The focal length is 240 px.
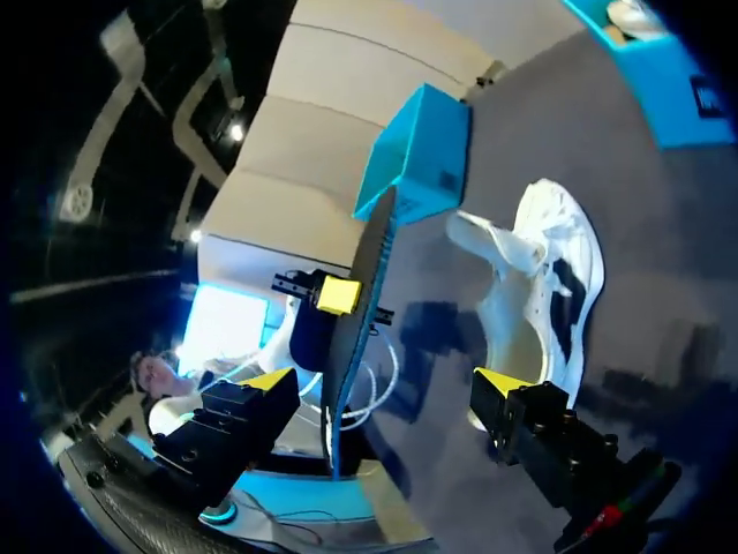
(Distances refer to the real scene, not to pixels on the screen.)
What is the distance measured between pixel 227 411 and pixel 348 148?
2.357 metres

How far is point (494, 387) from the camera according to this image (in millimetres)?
85

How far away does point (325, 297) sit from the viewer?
0.617ft

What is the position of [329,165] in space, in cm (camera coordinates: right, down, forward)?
(-51.3, -107.5, 198.8)

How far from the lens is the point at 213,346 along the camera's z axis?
1455mm

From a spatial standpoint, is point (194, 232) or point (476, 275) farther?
point (194, 232)

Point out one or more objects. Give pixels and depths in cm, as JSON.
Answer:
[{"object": "insole", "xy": [359, 324], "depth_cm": 13.9}, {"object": "shoe", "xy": [542, 278], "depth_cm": 17.9}]

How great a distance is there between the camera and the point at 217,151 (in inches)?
137.55

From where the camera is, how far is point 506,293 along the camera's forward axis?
216mm

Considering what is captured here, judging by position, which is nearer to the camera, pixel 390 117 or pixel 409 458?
pixel 409 458

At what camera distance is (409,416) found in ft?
1.511

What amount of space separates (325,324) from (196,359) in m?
1.796

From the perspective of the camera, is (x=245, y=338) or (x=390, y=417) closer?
(x=390, y=417)

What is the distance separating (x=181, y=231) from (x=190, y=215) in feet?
1.260

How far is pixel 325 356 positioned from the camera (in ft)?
0.830

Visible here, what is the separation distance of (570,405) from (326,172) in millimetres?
2265

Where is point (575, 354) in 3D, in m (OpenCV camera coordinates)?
(0.196, 0.073, 0.185)

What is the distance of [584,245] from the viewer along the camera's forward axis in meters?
0.185
